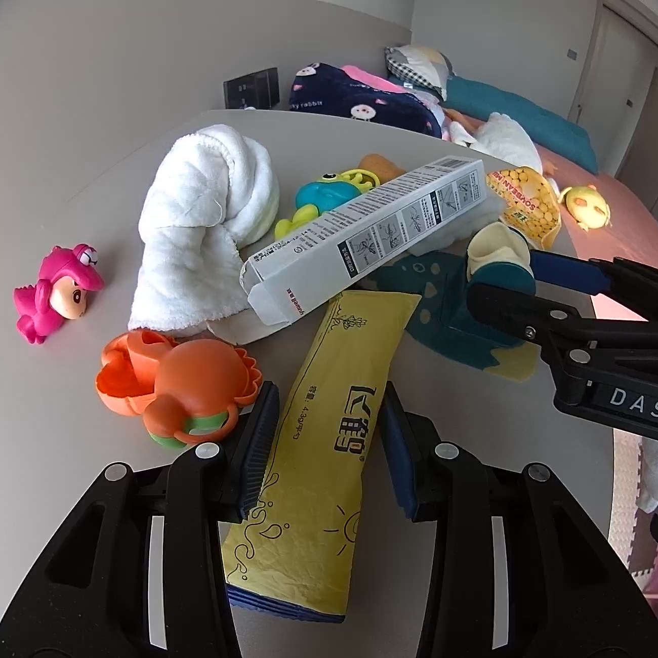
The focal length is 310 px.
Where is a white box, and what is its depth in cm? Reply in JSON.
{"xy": [301, 270], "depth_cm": 12.7}
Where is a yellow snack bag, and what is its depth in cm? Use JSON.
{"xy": [534, 213], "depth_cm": 20.7}
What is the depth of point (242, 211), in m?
0.153
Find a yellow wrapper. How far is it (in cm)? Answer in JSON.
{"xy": [292, 549], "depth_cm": 7.7}
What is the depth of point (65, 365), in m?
0.125
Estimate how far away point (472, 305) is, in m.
0.129
